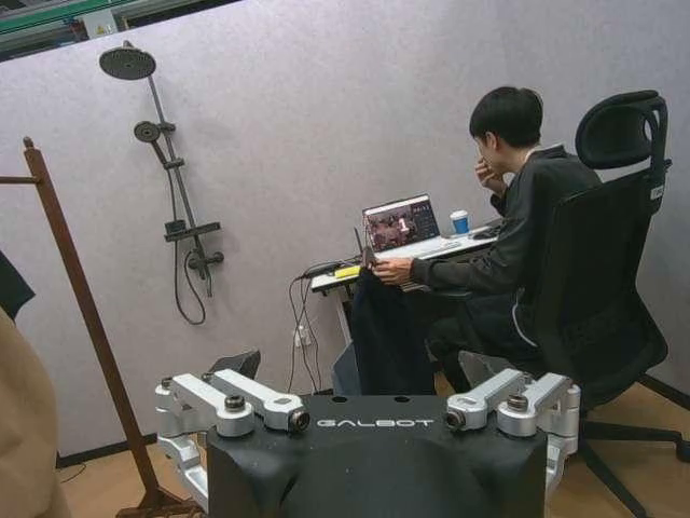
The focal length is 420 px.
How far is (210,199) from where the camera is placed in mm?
2263

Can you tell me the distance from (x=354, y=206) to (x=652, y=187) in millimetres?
1443

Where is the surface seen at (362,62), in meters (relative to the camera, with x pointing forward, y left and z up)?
(2.201, -0.125, 1.044)

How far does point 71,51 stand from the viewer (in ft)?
6.98

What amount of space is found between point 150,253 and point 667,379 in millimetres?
2459

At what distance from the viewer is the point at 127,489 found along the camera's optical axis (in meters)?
2.06

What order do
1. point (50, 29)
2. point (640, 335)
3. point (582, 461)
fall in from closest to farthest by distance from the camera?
point (640, 335)
point (582, 461)
point (50, 29)

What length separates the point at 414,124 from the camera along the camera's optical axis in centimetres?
224.9

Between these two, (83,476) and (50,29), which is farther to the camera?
(50,29)

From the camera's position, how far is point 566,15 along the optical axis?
1667 millimetres

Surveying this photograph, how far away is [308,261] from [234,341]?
0.62 m

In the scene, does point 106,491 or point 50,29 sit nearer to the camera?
point 106,491

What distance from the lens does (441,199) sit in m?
2.30

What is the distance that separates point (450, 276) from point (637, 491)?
0.95 meters

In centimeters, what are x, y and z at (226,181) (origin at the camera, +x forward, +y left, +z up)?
(225.6, 59.9, 42.5)

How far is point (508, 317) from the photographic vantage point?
55.37 inches

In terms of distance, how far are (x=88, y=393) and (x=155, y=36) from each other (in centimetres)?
198.1

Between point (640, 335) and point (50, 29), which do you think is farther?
point (50, 29)

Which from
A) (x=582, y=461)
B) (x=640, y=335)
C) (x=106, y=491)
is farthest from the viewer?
(x=106, y=491)

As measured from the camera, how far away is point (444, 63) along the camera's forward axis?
2215 millimetres

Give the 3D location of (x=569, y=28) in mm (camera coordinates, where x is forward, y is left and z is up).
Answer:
(1664, -922, 928)

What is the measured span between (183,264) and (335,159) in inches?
39.61

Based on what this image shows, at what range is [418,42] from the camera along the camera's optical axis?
2.20m
